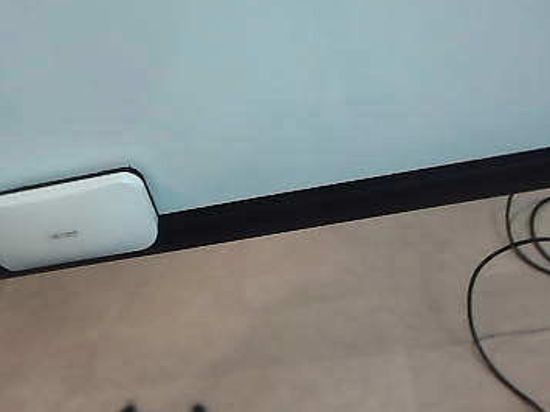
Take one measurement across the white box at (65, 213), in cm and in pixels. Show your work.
Actual size ≈ 6.2 cm
Edge pixels: (60, 180), (74, 262)
Size in the image = √((74 − 60)² + (262 − 180)²) = 83 px
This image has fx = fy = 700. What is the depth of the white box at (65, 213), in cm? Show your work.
Distance = focal length × actual size / size in the image = 700 × 6.2 / 83 = 52.3 cm
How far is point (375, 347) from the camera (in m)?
1.241
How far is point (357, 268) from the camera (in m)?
1.422
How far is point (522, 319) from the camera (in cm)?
119.9
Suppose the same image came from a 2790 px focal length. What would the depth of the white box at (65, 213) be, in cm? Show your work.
Distance = focal length × actual size / size in the image = 2790 × 6.2 / 83 = 208.4 cm
